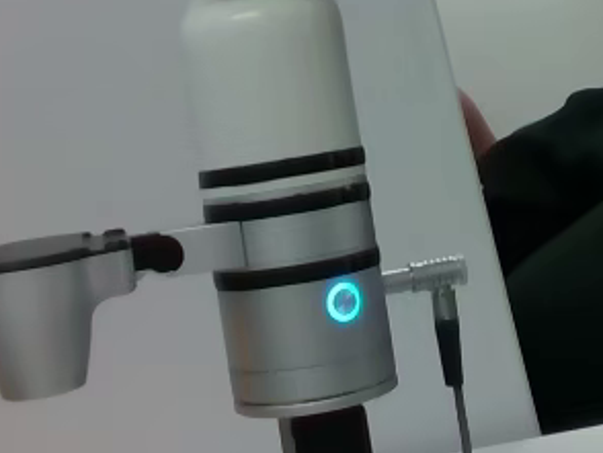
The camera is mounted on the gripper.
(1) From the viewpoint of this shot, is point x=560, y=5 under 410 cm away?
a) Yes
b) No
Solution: a
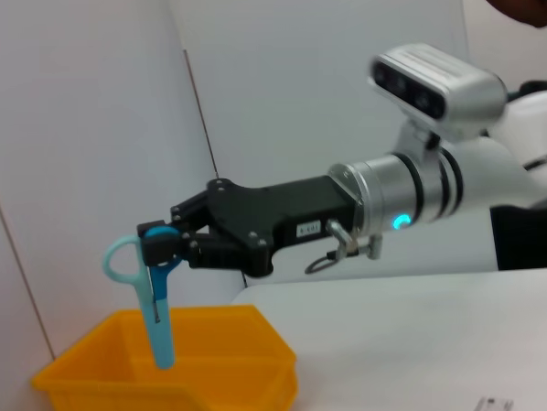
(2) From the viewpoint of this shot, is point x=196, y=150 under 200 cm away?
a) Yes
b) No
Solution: a
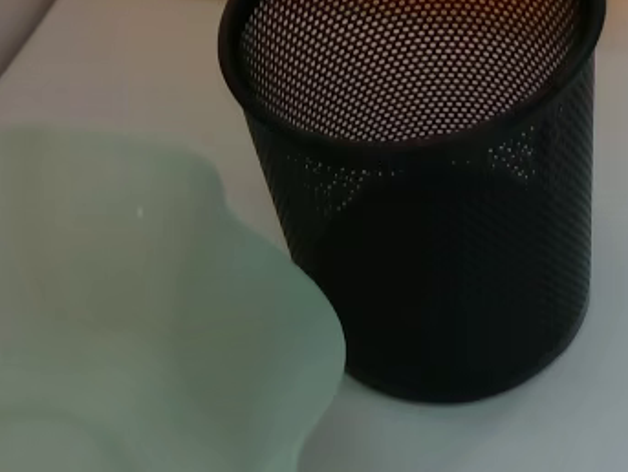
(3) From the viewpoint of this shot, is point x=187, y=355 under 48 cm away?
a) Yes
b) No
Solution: a
